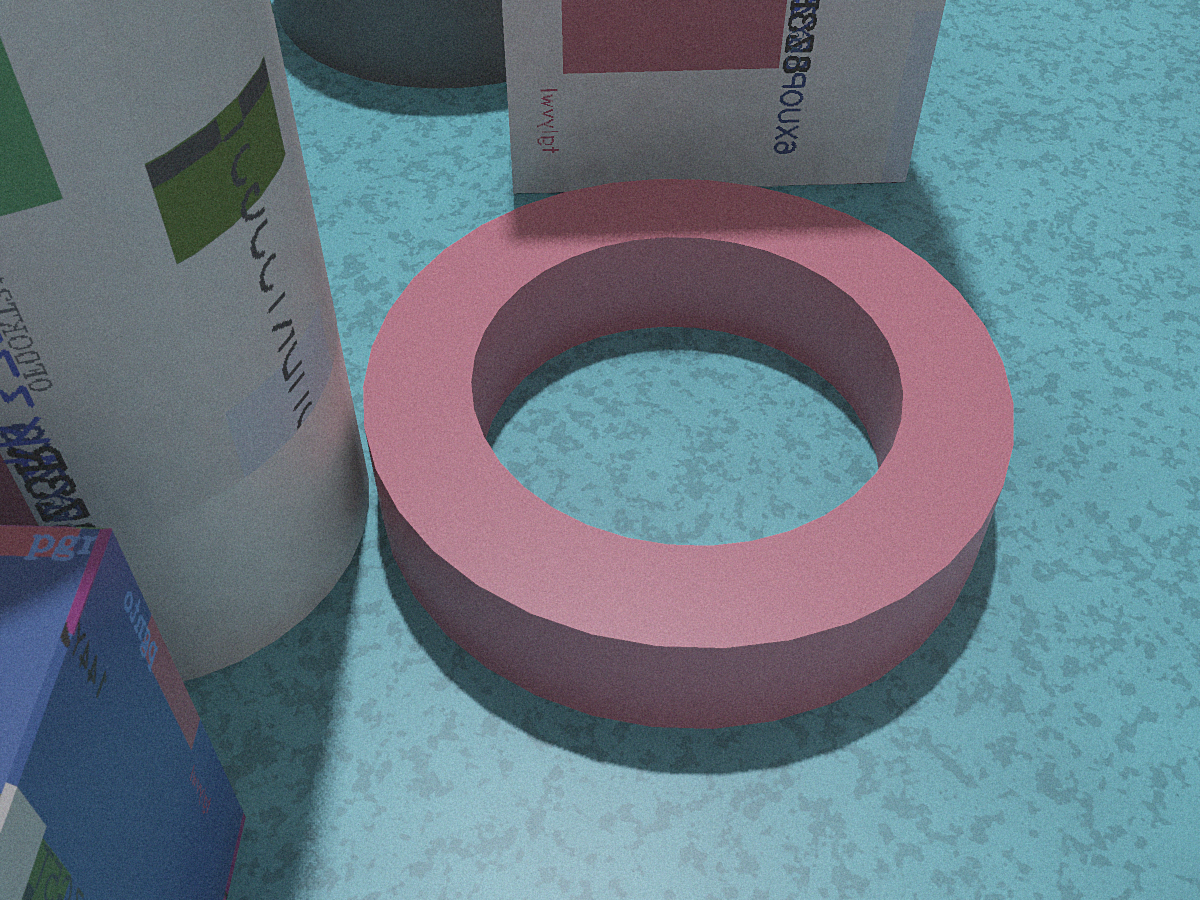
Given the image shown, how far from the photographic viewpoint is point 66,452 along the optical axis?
0.17 m

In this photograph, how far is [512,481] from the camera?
20.8cm

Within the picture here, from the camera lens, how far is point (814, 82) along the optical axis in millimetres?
279

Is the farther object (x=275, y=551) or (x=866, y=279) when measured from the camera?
(x=866, y=279)

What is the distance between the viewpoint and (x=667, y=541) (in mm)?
230

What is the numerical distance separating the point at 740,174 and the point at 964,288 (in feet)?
0.19

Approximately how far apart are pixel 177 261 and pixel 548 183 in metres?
0.15

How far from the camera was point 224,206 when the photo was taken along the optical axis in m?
0.16

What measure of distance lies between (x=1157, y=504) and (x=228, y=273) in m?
0.17

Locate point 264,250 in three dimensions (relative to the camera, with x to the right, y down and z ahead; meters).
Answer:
(-0.045, -0.027, 0.171)

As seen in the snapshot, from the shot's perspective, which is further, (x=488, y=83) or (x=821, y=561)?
(x=488, y=83)

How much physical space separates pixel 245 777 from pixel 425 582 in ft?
0.14

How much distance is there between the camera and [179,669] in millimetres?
208

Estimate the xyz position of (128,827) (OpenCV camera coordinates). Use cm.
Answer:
(-5.5, 4.4, 14.8)

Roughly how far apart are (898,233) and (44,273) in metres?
0.20

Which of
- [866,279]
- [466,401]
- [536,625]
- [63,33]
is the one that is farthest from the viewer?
[866,279]

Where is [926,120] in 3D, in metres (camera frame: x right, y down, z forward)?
(0.082, -0.083, 0.318)

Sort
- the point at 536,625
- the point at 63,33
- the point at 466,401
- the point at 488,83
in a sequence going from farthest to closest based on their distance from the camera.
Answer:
the point at 488,83
the point at 466,401
the point at 536,625
the point at 63,33

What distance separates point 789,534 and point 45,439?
0.359ft

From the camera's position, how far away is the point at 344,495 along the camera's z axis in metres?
0.22

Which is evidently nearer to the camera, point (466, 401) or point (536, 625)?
point (536, 625)

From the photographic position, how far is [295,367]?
18.8cm

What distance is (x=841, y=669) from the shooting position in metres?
0.20
